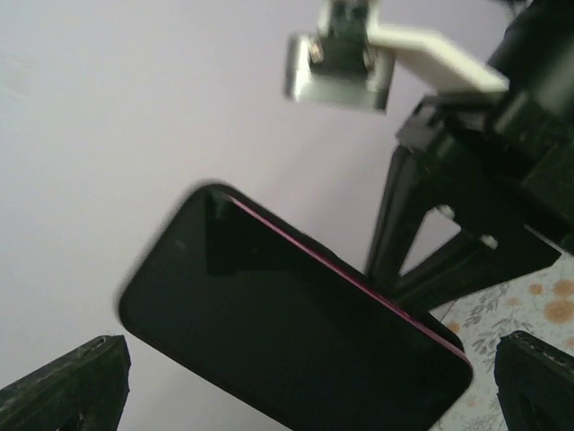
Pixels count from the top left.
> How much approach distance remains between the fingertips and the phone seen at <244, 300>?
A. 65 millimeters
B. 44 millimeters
A.
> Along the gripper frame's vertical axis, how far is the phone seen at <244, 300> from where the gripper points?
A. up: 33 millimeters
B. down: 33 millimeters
B.
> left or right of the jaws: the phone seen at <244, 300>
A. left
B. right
A.
